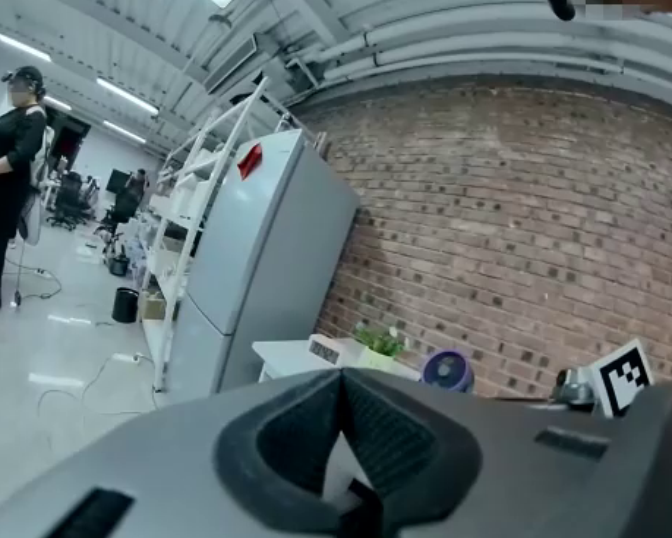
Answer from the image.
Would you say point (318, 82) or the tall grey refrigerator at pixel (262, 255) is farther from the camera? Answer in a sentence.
Point (318, 82) is deeper.
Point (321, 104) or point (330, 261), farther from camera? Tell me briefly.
point (321, 104)
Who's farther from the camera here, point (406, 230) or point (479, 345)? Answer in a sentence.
I'd go with point (406, 230).
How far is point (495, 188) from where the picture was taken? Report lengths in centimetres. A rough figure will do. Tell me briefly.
About 86 centimetres.
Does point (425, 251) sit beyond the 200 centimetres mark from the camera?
no
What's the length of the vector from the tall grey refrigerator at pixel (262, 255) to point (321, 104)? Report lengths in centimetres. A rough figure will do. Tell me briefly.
Somewhere around 175 centimetres.
